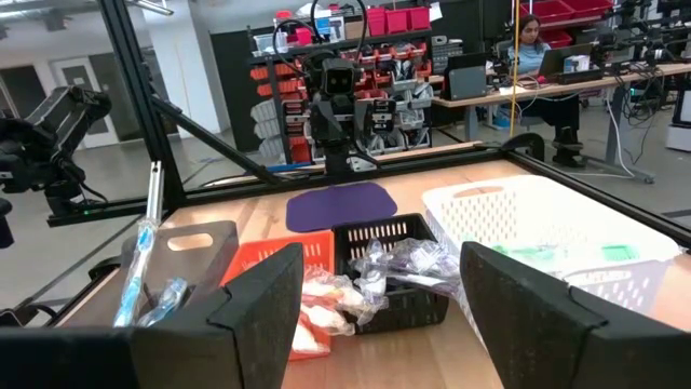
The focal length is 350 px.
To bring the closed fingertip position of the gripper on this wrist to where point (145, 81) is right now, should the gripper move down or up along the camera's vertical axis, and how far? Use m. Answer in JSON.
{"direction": "up", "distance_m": 0.239}

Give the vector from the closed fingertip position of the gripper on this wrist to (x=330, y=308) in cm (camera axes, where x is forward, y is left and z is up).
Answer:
(17.4, 2.4, -7.3)

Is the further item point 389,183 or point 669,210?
point 669,210

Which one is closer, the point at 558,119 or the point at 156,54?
the point at 558,119

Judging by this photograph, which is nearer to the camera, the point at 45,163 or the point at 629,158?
the point at 45,163

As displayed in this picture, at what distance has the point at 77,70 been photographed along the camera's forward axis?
4.832 m

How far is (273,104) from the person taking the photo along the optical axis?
2.710 metres

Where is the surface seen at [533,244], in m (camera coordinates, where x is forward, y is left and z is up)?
(0.413, -0.223, -0.059)

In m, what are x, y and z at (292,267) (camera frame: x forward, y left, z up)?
(0.088, 0.014, -0.018)

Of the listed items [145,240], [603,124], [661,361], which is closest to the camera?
[661,361]

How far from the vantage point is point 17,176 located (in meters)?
0.668

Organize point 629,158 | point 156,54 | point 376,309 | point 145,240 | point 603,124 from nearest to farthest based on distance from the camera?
point 376,309
point 145,240
point 629,158
point 603,124
point 156,54

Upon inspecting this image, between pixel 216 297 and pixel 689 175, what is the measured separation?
345.7 cm

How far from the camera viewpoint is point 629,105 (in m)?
2.578

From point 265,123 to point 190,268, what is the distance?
2.463 metres

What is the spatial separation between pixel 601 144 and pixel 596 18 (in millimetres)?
2092

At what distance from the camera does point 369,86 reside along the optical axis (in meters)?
2.289

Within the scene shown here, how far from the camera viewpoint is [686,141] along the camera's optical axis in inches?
112.84

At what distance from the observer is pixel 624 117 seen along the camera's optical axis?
2575 millimetres

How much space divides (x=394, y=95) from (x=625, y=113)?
179.4cm

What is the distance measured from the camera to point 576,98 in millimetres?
2713

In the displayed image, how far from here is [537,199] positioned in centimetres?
40.1

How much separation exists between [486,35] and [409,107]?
314.7 cm

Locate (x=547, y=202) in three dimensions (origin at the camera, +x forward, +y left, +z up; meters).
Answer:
(0.384, -0.223, -0.008)

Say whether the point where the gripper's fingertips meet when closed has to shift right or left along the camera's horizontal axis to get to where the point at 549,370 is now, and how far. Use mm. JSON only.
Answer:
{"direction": "right", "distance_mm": 28}

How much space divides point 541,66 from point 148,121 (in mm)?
2767

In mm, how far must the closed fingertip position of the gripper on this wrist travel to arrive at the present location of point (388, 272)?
223
